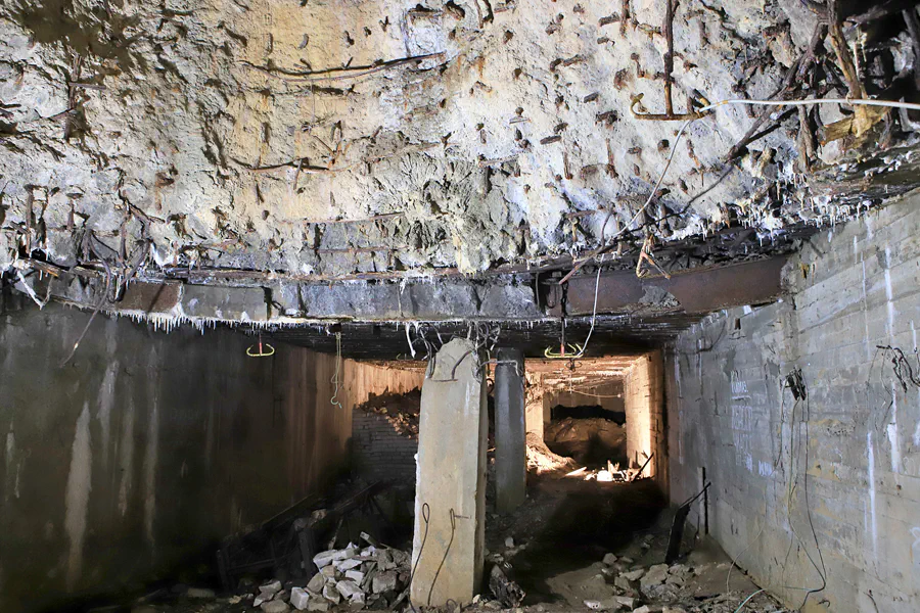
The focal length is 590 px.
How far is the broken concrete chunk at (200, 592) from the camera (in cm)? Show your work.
Edges: (186, 592), (215, 594)
Real size ≈ 31.4 cm
Size in the image = √((215 - 186)² + (594 - 592)²) = 29 px
Distance = focal length × real size / size in the image = 590 × 31.4 / 29 = 638.8 cm
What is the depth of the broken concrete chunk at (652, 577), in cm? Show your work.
Edges: (641, 589), (666, 564)
Real size ≈ 39.5 cm
Size in the image = √((666 - 641)² + (589 - 564)²) = 35 px
Distance = focal length × real size / size in the image = 590 × 39.5 / 35 = 665.9 cm
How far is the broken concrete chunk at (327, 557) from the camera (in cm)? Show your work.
Edges: (313, 563), (345, 550)
Real size ≈ 38.8 cm
Size in the image = √((345 - 313)² + (563 - 550)²) = 35 px
Distance = focal length × real size / size in the image = 590 × 38.8 / 35 = 654.1 cm
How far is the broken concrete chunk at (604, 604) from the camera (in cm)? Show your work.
Edges: (586, 607), (619, 603)
Real size ≈ 32.6 cm
Size in the image = √((619 - 586)² + (607 - 603)²) = 33 px
Distance = focal length × real size / size in the image = 590 × 32.6 / 33 = 582.8 cm
